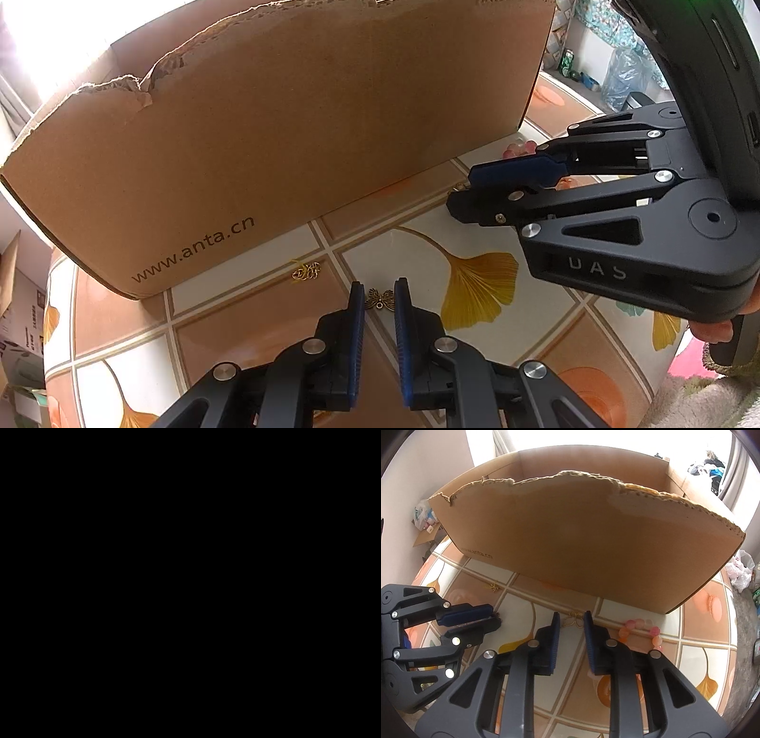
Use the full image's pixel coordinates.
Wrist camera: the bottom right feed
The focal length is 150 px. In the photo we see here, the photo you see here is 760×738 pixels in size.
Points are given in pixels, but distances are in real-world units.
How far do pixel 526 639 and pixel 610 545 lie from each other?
10.4cm

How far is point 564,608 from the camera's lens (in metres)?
0.14

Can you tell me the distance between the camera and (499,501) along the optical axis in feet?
0.24

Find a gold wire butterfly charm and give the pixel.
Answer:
(573, 619)

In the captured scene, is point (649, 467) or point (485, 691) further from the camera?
point (649, 467)

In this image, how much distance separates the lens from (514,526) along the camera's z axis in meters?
0.09

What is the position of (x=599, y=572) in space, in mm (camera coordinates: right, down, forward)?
(21, -6, 106)

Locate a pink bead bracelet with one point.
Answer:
(639, 628)

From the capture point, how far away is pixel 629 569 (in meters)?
0.09

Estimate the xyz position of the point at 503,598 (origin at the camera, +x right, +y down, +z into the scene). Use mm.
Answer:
(-72, 18, 143)

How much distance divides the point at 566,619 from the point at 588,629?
3.8 cm

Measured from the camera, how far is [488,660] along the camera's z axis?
0.198 ft

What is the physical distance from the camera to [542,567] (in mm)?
129

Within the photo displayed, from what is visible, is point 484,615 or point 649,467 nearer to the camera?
point 484,615

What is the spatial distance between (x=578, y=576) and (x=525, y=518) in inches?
2.48

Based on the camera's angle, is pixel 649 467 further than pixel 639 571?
Yes

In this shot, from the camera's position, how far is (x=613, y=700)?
0.148ft

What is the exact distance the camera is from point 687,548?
58mm

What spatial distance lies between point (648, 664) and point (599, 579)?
7.3cm
